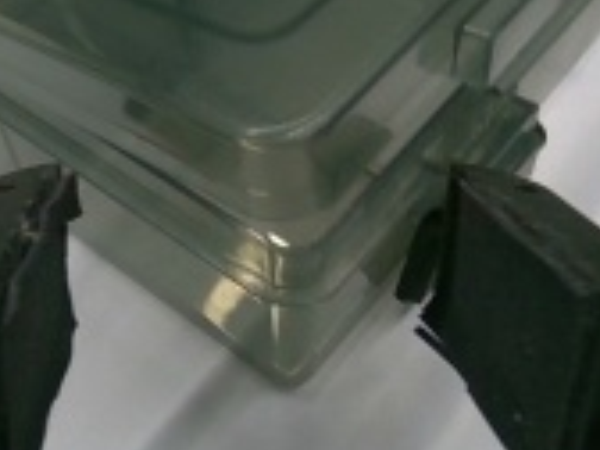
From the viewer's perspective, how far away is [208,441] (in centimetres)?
12.2

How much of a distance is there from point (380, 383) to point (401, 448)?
0.036ft

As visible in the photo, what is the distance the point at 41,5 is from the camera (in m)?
0.11

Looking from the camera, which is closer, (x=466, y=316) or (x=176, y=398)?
(x=466, y=316)

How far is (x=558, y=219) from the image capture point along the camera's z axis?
8.6 cm

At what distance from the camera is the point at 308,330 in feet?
0.37

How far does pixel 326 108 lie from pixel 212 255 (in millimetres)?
24

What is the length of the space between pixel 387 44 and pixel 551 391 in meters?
0.05

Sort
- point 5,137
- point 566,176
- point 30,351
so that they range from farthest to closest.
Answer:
point 566,176 → point 5,137 → point 30,351

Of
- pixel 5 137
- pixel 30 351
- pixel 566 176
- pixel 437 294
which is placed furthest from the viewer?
pixel 566 176

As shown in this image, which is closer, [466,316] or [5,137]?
[466,316]

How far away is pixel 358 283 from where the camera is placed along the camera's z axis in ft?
0.34

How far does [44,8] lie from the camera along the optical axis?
108mm

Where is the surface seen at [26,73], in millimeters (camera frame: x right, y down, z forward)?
(-41, -23, 110)

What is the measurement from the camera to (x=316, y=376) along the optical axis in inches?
5.09

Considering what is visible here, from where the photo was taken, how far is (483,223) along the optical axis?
8.9cm

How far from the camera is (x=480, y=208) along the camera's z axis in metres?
0.09

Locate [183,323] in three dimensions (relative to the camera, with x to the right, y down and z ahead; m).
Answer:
(-0.021, 0.017, 0.135)

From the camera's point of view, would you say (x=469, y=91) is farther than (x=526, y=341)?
Yes

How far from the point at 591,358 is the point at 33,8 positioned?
0.284ft

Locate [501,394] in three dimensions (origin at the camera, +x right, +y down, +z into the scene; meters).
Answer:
(0.022, 0.018, 0.088)

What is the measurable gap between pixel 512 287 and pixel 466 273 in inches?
0.41
